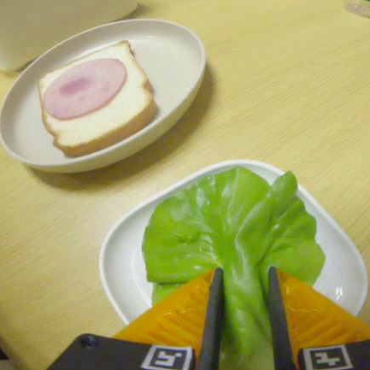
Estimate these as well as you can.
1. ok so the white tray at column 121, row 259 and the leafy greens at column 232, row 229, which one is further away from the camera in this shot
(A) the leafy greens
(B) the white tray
B
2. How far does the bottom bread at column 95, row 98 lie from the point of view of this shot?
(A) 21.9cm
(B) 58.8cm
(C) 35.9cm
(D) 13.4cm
A
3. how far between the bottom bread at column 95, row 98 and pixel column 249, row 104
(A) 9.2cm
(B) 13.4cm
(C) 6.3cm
B
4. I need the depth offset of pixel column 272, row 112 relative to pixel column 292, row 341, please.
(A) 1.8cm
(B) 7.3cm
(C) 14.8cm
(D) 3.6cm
C
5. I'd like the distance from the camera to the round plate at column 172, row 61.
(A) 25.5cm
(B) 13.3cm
A
